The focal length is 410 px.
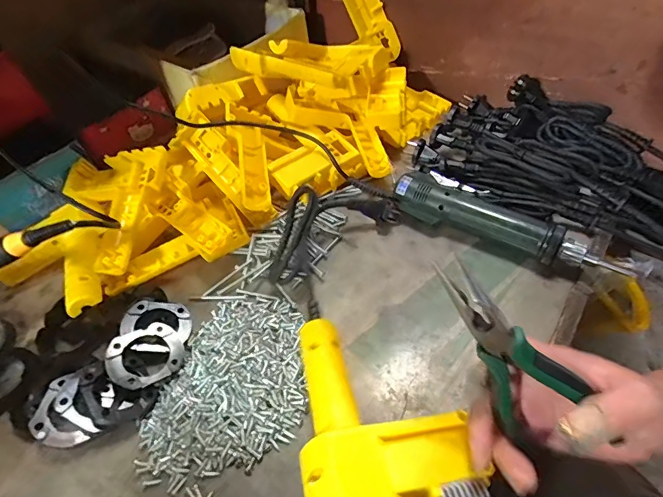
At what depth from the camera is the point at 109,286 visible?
0.444 m

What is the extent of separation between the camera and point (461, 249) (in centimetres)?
43.3

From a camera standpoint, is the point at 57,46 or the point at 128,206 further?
the point at 57,46

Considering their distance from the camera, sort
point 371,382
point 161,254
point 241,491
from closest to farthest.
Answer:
point 241,491 < point 371,382 < point 161,254

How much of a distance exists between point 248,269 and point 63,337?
0.185 meters

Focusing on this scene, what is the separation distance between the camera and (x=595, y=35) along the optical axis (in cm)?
47.1

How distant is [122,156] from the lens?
0.506m

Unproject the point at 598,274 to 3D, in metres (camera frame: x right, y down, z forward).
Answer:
(0.523, 0.051, 0.754)

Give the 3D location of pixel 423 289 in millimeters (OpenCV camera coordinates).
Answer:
(94, 42, 403)

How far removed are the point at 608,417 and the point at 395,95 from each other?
461mm

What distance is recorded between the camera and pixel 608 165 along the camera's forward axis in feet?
1.528

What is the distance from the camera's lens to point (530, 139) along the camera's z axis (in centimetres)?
48.8

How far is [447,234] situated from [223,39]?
611 mm

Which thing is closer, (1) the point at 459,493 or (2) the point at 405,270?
(1) the point at 459,493

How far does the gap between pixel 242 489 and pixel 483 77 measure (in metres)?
0.590

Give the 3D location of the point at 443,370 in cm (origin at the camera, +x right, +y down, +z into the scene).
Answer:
(9.9, 10.6, 34.7)

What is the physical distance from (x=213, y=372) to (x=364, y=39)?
22.50 inches

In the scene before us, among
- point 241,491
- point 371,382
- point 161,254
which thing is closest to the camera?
point 241,491

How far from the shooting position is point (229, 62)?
0.559 m

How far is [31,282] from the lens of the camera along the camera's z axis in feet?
1.596

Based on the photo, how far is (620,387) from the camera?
8.59 inches

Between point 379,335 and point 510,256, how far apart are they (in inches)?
6.41
